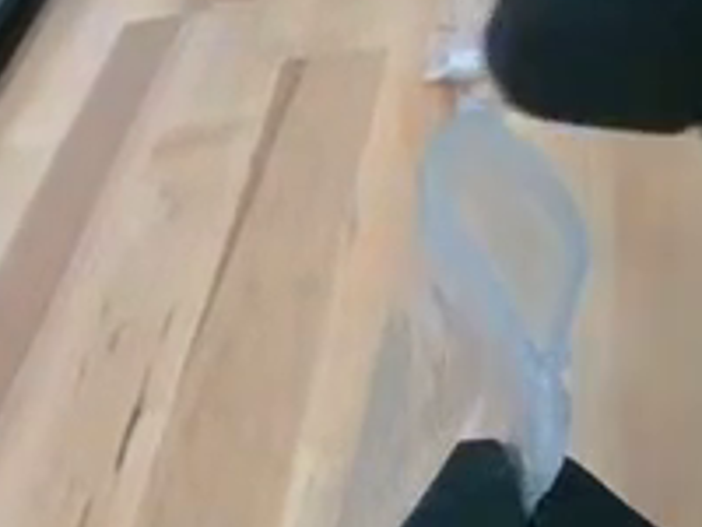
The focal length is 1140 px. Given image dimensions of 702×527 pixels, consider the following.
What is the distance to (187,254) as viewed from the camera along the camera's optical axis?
0.39 meters

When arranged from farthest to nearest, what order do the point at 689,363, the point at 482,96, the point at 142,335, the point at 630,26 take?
the point at 482,96 → the point at 142,335 → the point at 689,363 → the point at 630,26

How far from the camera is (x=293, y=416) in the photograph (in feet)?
1.07

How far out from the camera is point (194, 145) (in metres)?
0.44

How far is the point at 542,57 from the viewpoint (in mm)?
194

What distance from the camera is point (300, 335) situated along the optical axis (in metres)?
0.35

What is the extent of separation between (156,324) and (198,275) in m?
0.02

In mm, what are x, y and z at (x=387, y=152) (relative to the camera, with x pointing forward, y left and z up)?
(406, -14, 39)

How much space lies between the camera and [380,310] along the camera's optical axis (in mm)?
349

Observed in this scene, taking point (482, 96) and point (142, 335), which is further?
point (482, 96)

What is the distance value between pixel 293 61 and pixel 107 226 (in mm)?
106

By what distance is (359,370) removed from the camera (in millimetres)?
333

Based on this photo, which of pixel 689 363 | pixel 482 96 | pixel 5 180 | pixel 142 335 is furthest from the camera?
pixel 5 180

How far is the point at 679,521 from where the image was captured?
26.9cm

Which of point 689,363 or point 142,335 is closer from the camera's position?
point 689,363

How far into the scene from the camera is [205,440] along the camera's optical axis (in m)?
0.33

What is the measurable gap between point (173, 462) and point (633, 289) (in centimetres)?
14.1

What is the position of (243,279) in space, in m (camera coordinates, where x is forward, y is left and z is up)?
(0.376, 0.034, -0.005)

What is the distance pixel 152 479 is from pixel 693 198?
18.3 centimetres

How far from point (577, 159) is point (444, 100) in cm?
6.6

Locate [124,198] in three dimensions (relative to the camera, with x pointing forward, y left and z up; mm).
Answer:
(427, 83, 24)

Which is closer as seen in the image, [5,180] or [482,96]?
[482,96]
